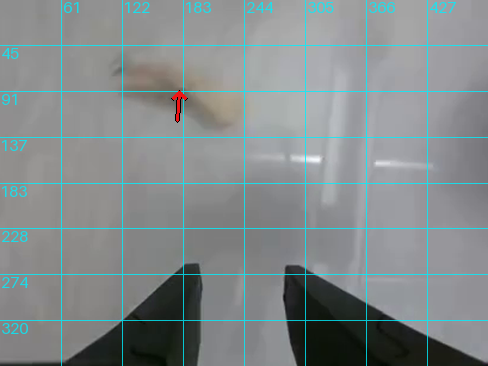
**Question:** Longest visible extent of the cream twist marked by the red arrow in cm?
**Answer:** About 9 centimetres.

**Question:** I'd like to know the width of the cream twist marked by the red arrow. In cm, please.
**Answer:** About 2 centimetres.

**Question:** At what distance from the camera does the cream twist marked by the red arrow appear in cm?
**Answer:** About 23 centimetres.

